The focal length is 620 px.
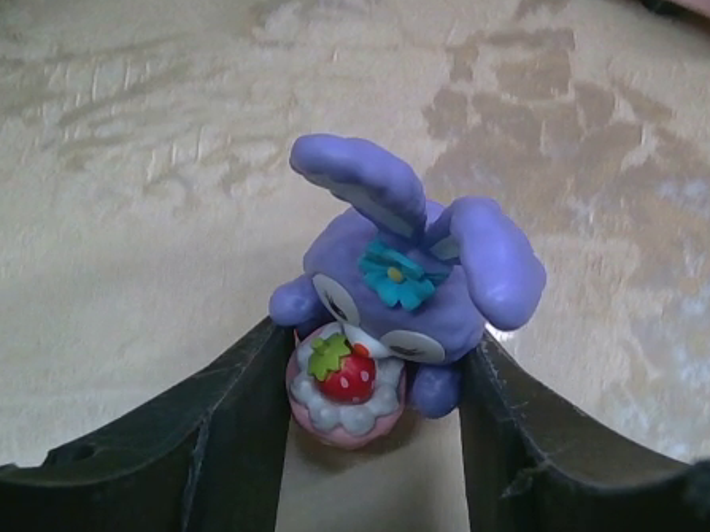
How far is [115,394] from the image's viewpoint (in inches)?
6.22

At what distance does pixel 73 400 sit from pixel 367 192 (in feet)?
0.350

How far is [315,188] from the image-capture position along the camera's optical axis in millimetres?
181

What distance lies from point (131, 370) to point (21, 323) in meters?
0.030

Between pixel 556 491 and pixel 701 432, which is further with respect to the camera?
pixel 701 432

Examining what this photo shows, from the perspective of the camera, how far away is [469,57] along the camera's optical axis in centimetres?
20.2

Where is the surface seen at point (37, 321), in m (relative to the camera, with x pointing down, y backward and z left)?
(0.014, -0.162, 0.079)

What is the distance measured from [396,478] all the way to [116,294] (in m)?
0.086

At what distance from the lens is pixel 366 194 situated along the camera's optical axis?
8.8 cm

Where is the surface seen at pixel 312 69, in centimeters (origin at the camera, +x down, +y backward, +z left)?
(-6.3, -19.5, 1.3)

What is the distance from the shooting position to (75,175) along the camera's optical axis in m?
0.177

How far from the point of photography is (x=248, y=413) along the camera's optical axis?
107 millimetres

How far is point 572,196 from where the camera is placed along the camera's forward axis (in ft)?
0.614

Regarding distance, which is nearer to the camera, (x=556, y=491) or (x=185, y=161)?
(x=556, y=491)

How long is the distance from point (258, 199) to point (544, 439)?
0.119m

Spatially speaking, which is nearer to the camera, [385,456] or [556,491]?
[556,491]

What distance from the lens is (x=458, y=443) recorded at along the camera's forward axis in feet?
0.523

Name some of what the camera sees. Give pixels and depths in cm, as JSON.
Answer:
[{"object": "mottled beige table", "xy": [131, 165], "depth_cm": 17.9}, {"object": "glossy purple long-eared bunny", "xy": [404, 272], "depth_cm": 10.5}]
